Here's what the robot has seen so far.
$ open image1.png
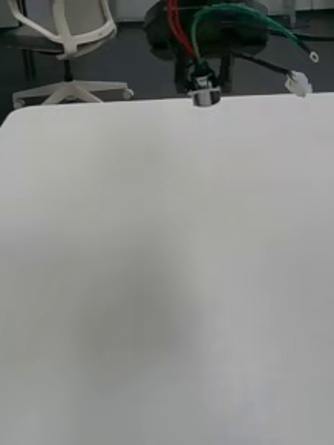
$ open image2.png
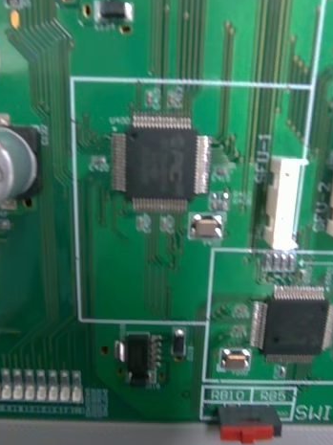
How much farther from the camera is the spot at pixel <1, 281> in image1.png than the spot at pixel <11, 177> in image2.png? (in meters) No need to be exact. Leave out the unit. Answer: 0.67
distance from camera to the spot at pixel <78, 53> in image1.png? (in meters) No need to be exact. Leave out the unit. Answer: 3.03
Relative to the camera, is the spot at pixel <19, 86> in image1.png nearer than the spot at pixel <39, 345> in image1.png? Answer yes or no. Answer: No.
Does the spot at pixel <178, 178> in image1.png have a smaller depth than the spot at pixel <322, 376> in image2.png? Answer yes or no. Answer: No.
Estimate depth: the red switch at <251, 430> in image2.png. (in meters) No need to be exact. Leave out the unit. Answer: 0.06
